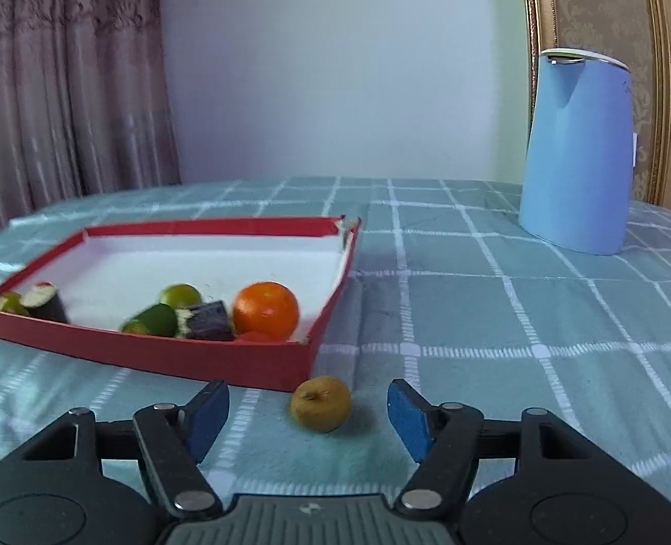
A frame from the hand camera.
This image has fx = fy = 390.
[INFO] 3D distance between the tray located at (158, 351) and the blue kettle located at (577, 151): 0.438m
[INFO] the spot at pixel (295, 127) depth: 1.163m
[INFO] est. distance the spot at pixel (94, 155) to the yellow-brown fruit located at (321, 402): 1.176m
